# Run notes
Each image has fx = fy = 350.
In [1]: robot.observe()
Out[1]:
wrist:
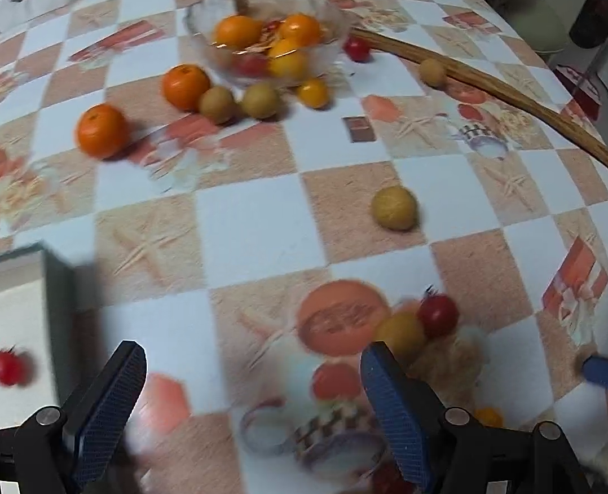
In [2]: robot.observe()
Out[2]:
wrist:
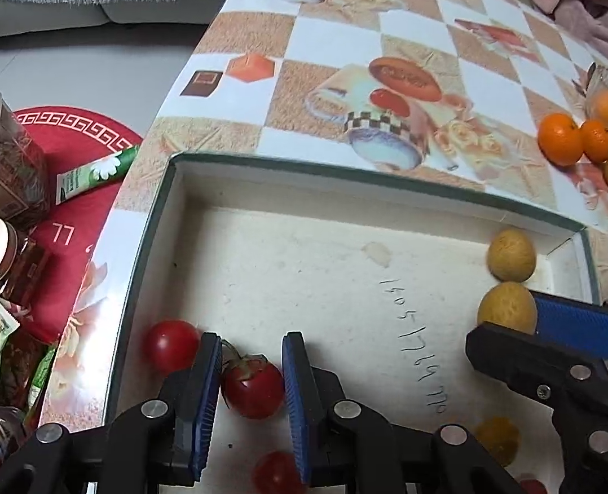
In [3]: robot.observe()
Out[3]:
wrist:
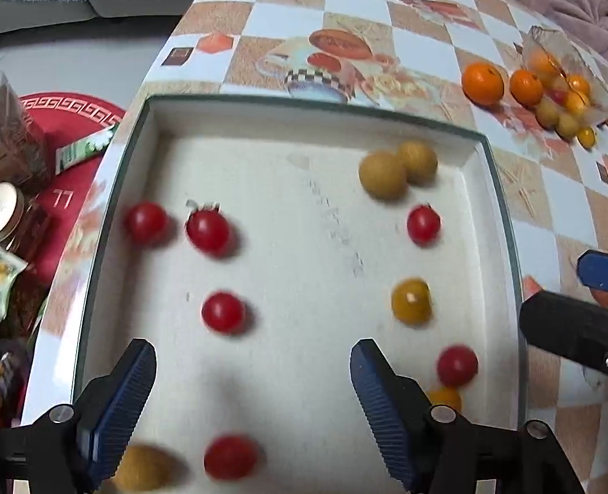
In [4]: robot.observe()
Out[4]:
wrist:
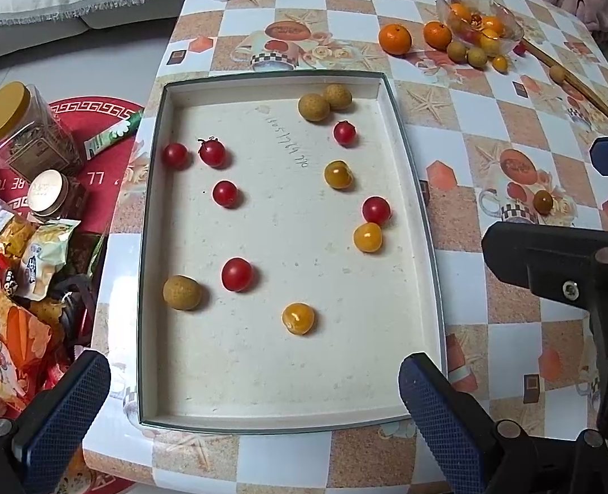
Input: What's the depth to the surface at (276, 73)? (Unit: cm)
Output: 29 cm
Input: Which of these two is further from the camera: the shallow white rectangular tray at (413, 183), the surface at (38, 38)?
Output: the surface at (38, 38)
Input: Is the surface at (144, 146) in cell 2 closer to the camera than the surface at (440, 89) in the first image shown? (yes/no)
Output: yes
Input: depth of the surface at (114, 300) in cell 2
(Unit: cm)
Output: 13 cm
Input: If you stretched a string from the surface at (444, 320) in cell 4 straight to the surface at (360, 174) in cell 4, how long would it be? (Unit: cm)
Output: 14 cm
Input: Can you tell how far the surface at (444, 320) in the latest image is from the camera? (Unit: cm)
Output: 26 cm
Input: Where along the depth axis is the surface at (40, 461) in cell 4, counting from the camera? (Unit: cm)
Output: 5 cm
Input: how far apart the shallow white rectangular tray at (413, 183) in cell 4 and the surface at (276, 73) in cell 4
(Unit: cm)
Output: 16 cm
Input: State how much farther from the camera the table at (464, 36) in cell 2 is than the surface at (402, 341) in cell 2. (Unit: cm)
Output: 11 cm
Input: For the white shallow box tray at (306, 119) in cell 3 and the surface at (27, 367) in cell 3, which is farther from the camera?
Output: the surface at (27, 367) in cell 3
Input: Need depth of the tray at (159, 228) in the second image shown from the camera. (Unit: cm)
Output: 12 cm
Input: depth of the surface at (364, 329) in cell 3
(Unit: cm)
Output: 17 cm
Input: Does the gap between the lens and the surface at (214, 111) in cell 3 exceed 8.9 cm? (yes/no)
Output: yes
